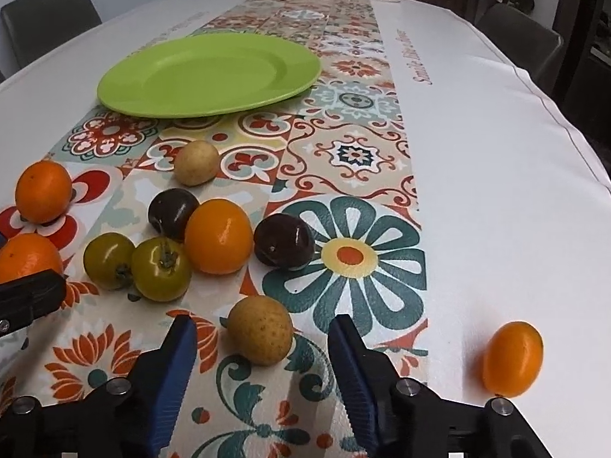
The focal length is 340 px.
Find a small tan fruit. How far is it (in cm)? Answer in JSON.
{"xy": [261, 329], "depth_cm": 12.2}
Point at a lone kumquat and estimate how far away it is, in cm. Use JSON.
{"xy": [513, 358], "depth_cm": 10.5}
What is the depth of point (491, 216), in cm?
19.1
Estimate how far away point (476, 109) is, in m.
0.298
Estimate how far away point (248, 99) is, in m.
0.253
